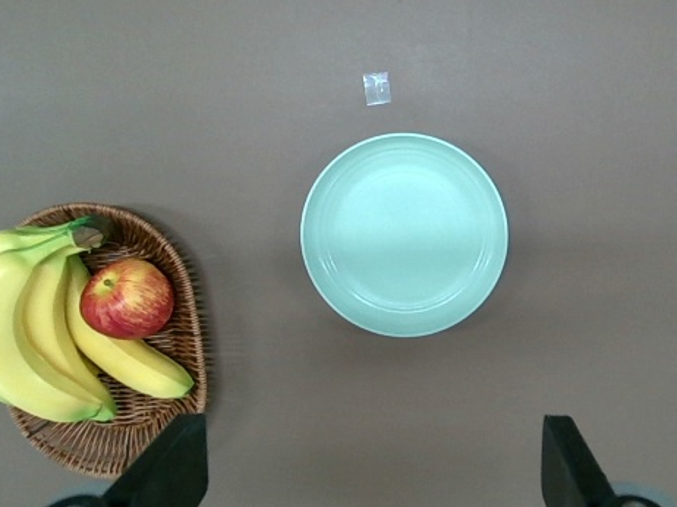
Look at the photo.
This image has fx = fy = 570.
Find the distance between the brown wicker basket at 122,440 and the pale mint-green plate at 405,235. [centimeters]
36.4 centimeters or so.

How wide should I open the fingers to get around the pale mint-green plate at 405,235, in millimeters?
roughly 198 millimeters

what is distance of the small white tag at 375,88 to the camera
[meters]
It's 0.549 meters away.

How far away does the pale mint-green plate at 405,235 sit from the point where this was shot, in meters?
It's 0.561 meters away.

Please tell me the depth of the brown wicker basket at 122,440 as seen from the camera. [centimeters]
Around 58.4 centimeters.

